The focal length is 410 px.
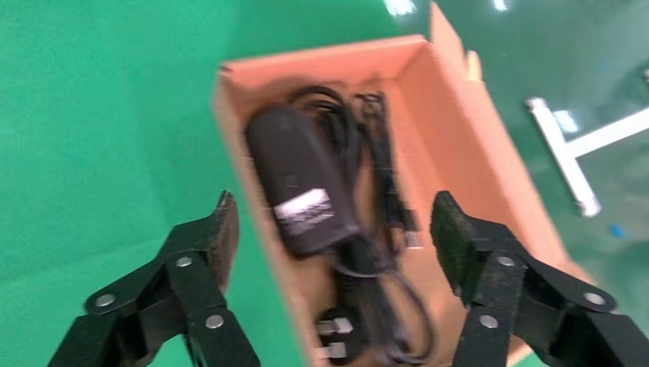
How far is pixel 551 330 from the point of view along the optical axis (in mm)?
103

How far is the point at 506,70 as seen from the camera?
131.8 centimetres

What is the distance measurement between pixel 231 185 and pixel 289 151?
0.05 metres

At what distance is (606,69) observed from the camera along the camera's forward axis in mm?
1484

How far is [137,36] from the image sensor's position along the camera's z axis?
0.29 m

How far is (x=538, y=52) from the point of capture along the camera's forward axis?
1371mm

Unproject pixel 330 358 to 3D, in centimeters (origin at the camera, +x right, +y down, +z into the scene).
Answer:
(0.3, 11.1, 25.7)

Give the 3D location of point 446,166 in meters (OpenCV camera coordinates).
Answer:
(0.105, -0.015, 0.355)

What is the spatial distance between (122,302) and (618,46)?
190.8cm

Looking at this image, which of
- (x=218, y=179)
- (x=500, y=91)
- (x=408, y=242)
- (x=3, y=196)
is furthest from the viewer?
(x=500, y=91)

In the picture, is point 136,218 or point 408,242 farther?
point 408,242

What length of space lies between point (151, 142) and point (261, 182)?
0.265 ft

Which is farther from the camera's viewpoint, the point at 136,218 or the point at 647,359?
the point at 136,218

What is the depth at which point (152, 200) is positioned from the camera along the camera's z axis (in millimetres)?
260

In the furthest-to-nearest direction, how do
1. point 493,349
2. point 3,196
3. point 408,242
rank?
point 408,242, point 3,196, point 493,349

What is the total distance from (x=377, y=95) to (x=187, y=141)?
16.1cm

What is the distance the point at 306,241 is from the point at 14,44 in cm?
23.0

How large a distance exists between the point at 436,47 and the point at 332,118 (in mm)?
109

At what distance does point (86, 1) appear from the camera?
0.29 meters

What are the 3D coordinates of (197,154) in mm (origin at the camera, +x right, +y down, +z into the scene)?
(-90, -21, 285)

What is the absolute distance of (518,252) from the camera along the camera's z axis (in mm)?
116

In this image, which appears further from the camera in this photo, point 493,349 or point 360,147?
point 360,147

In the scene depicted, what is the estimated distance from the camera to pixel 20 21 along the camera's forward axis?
0.26 meters
